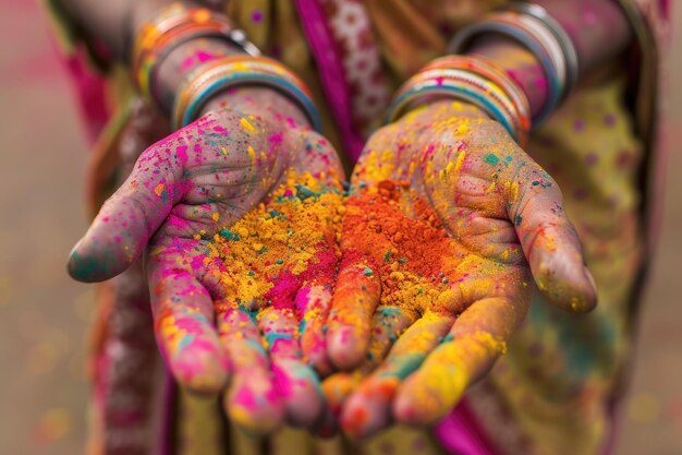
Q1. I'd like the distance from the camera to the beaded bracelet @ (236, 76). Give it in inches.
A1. 21

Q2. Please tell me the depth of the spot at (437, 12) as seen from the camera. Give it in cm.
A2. 58

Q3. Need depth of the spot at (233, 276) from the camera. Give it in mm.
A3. 455

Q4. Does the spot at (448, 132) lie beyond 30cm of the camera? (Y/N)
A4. Y

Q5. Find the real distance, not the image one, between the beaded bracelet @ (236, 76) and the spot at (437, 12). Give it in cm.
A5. 11

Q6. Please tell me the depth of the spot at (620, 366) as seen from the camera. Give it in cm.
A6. 67

